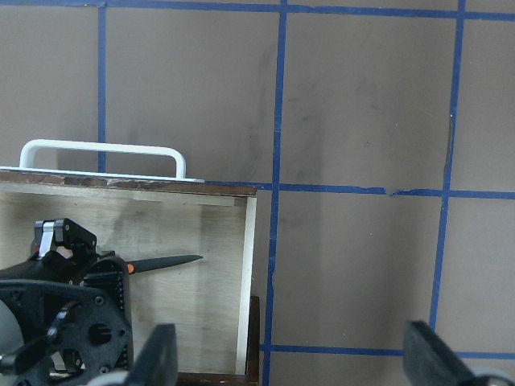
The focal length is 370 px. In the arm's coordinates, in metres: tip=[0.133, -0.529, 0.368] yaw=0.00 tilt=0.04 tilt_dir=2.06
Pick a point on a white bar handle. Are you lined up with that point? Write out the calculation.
White bar handle: at (27, 154)
Going straight down, the gripper lands at: (273, 219)
Offset right in the image ≈ -0.296 m
Offset up in the image ≈ 0.093 m
Image right, in the arm's axes = (cos(yaw), sin(yaw)) = (cos(0.00), sin(0.00)) = (1.000, 0.000)
Image up, in the arm's axes = (-sin(yaw), cos(yaw)) = (0.000, 1.000)
Move = offset right × image right + offset up × image up = -0.296 × (1.000, 0.000) + 0.093 × (0.000, 1.000) = (-0.296, 0.093) m
Target = tip + move = (0.133, -0.529) + (-0.296, 0.093) = (-0.163, -0.436) m
Distance to move = √((-0.296)² + 0.093²) = 0.310 m
Lined up (within 0.02 m)? 0.310 ≥ 0.02, so no
